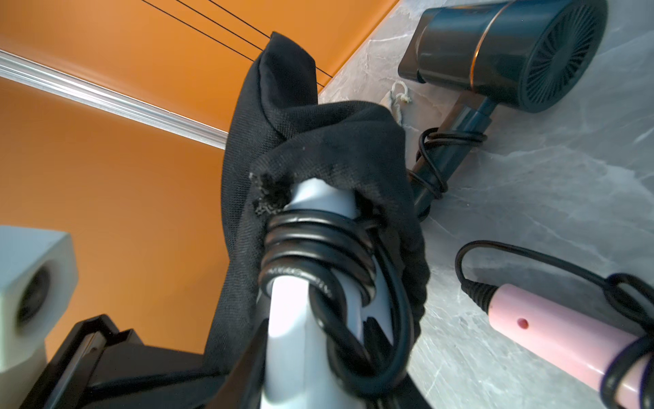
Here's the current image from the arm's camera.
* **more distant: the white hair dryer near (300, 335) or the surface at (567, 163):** the surface at (567, 163)
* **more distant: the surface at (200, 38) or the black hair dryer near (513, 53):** the surface at (200, 38)
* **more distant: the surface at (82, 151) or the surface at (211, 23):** the surface at (82, 151)
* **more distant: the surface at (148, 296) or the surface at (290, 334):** the surface at (148, 296)
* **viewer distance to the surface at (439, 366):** 0.21 m
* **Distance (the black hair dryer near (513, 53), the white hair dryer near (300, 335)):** 0.21 m
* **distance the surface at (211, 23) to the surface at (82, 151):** 0.48 m
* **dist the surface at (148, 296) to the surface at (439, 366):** 0.70 m
